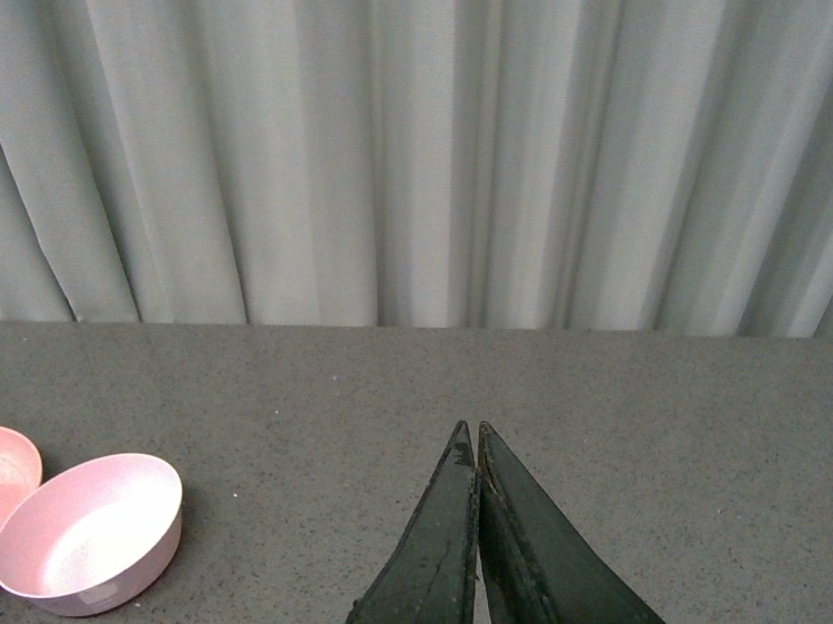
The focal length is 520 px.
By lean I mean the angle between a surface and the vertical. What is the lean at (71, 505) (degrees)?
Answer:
25°
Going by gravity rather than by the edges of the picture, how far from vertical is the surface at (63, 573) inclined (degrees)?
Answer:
85°
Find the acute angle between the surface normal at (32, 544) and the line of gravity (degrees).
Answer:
62°
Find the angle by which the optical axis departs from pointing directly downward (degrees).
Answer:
60°
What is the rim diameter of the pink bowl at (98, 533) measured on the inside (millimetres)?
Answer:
111 millimeters
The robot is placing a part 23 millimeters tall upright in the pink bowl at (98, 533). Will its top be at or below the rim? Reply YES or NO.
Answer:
YES
